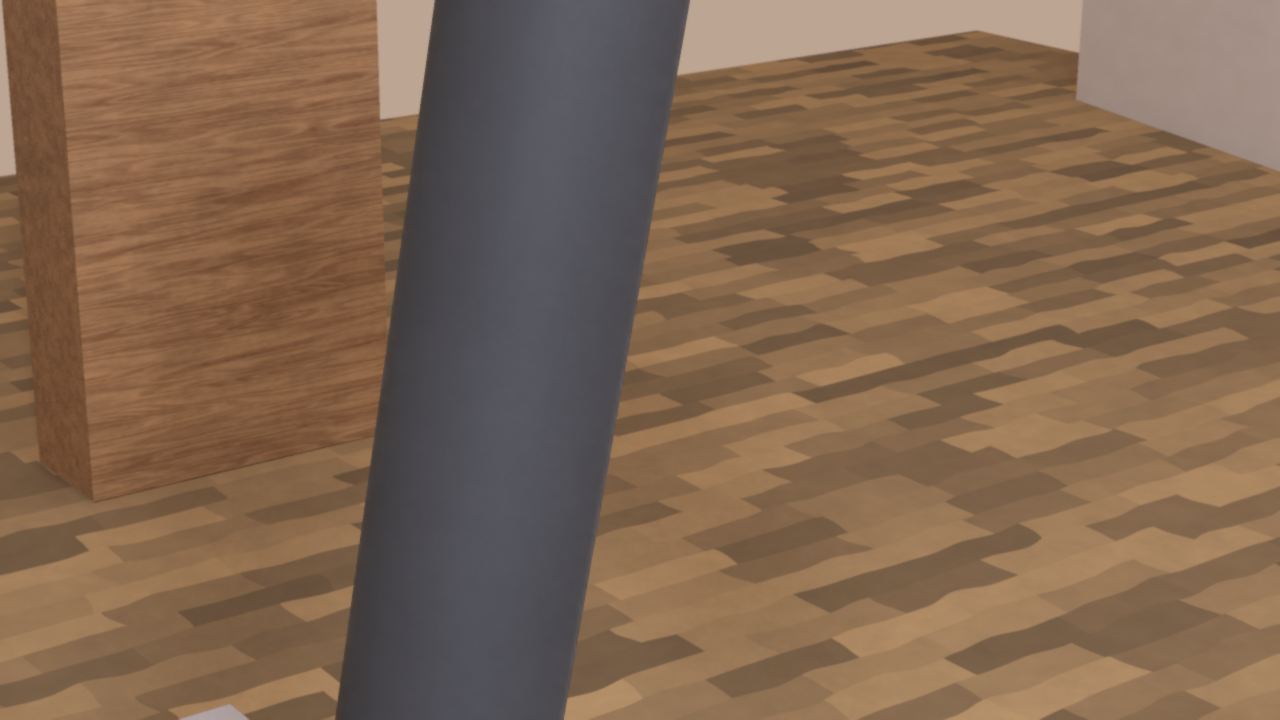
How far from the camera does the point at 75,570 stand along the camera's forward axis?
9.998ft

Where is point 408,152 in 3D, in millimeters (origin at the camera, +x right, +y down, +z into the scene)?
(-521, -467, 5227)

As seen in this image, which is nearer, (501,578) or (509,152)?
(509,152)

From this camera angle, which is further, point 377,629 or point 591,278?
point 377,629

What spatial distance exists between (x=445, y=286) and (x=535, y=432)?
4.7cm

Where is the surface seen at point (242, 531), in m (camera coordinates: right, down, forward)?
(-0.543, 0.234, 3.174)

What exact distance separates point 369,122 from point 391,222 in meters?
1.308

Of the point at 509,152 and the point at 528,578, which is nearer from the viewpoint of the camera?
the point at 509,152

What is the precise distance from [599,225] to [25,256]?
2811 millimetres

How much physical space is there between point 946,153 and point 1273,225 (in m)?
0.833

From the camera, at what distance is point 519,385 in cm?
62.9

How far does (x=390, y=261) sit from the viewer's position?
14.463ft

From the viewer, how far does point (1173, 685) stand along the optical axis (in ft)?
9.036

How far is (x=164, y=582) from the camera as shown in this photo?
3.013 meters

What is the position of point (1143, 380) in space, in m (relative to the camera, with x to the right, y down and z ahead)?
(0.821, 0.033, 3.790)

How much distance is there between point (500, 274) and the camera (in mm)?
619

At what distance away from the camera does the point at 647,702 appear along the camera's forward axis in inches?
106.46

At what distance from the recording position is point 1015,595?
299.3 cm

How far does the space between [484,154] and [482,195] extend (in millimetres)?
11

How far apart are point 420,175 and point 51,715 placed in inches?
85.60

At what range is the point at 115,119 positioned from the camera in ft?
10.261
